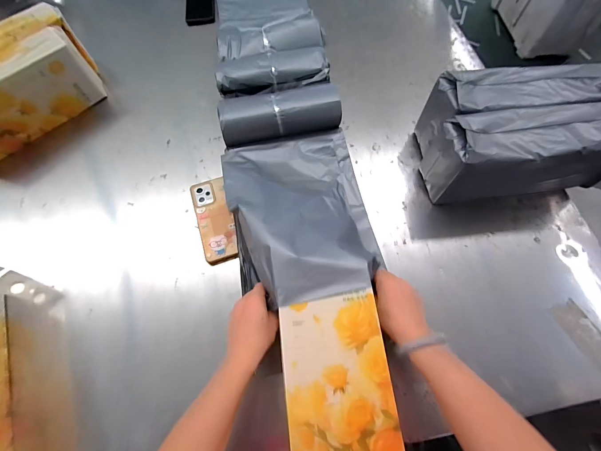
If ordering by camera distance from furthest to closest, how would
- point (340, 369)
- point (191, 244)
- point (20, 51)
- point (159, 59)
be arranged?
point (159, 59) → point (20, 51) → point (191, 244) → point (340, 369)

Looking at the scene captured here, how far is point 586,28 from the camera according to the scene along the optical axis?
162.0cm

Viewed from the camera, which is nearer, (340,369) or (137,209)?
(340,369)

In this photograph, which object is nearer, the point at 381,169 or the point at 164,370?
the point at 164,370

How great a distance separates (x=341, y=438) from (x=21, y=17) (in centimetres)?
97.2

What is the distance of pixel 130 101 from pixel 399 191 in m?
0.652

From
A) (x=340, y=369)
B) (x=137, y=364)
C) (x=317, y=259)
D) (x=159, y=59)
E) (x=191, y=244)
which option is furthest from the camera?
(x=159, y=59)

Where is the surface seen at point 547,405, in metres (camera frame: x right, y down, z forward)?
(0.349, 0.254, 0.419)

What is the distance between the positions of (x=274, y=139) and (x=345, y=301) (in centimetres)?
36.7

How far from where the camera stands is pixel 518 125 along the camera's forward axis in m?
0.458

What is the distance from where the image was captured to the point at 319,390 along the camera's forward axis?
350 mm

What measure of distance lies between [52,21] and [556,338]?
1108 mm

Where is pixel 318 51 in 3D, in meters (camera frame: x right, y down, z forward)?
(0.039, -0.366, 0.626)

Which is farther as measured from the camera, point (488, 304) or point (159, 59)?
point (159, 59)

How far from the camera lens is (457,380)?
1.093 feet

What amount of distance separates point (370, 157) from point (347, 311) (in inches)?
13.41

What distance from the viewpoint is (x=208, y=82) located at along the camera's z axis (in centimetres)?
70.3

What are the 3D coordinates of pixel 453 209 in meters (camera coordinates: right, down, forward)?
(0.283, -0.029, 0.548)

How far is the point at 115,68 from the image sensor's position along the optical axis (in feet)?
2.365

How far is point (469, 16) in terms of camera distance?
2.023m

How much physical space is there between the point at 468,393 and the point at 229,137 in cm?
54.3

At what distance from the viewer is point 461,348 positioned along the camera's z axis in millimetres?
452

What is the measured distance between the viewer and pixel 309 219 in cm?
46.1
